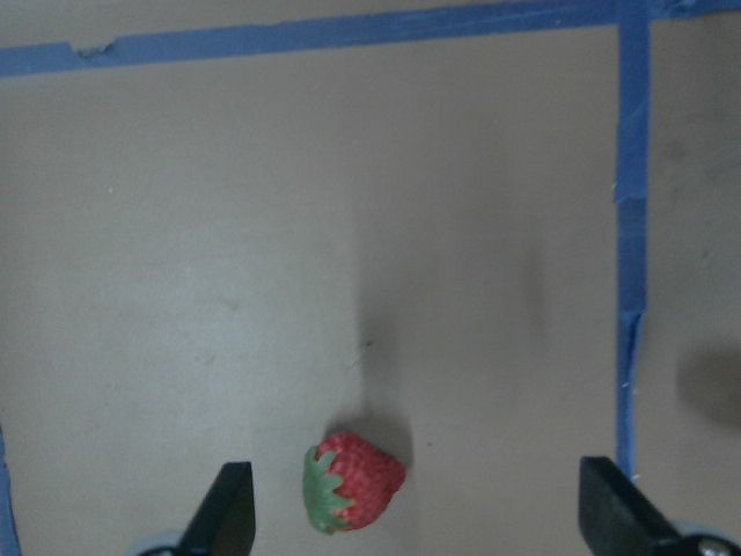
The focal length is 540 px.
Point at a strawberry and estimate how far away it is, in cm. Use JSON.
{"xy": [353, 481], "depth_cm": 17.9}
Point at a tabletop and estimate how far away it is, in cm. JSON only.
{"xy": [349, 231], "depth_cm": 19.0}
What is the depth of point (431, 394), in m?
0.198
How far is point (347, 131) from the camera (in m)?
0.185
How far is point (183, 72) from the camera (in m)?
0.185
